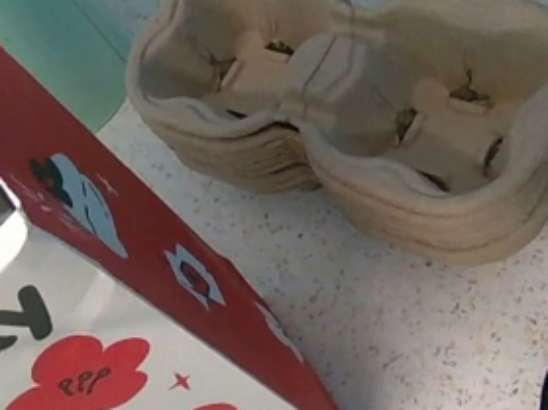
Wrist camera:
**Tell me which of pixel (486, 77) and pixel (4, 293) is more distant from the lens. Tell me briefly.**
It's pixel (486, 77).

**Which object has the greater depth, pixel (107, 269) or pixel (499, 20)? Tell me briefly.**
My answer is pixel (499, 20).

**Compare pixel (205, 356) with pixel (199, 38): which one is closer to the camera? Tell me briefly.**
Pixel (205, 356) sits closer.

